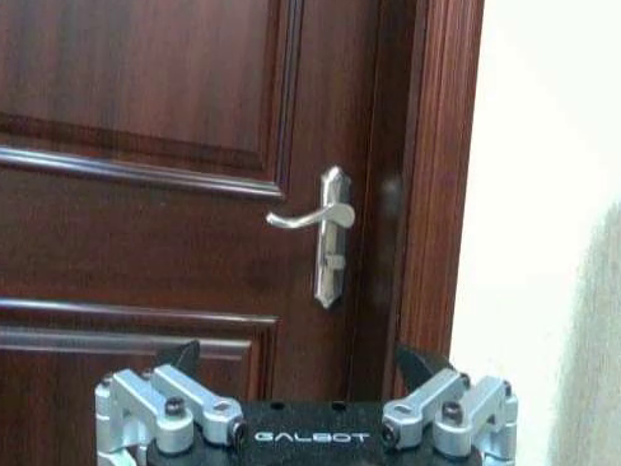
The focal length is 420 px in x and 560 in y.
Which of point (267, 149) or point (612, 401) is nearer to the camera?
point (267, 149)

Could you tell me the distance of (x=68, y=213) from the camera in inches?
19.51

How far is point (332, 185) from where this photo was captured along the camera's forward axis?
0.595 m

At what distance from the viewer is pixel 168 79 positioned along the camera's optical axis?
0.521 metres

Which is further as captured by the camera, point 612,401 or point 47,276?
point 612,401

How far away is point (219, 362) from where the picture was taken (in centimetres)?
57.0

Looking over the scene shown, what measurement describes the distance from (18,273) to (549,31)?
0.720 m

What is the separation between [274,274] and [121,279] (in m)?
0.202

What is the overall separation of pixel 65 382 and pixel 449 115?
54.4 centimetres

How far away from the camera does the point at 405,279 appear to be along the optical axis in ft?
1.767

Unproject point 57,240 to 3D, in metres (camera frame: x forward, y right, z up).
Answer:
(0.495, -0.315, -0.006)

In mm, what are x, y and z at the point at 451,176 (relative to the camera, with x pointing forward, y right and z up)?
(524, 172, 53)

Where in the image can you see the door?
(108, 98)

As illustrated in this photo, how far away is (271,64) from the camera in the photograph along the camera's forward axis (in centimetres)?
56.0

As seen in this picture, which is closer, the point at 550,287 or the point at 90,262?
the point at 90,262

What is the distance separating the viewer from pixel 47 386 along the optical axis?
50.7 cm

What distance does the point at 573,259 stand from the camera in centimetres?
60.5

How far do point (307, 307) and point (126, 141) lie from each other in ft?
0.972
